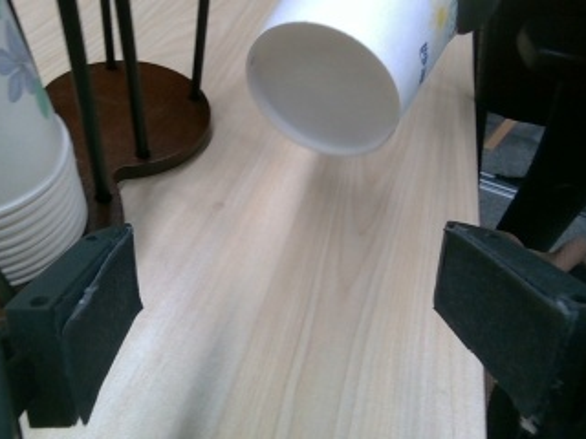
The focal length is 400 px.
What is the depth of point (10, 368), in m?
0.061
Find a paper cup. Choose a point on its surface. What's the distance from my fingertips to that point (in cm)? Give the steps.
Where the fingertips would meet: pixel (283, 246), depth ~ 11.4 cm
Paper cup: pixel (345, 53), depth ~ 11.9 cm
Ahead = object depth - fingertip depth = 11.9 - 11.4 = 0.5 cm
Right of the fingertips ~ 1.9 cm
Down from the fingertips ~ -5.7 cm
Straight-line distance = sqrt(ahead**2 + right**2 + down**2) = sqrt(0.5**2 + 1.9**2 + (-5.7)**2) = 6.0 cm
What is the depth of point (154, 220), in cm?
21.1
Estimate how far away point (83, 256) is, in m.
0.081
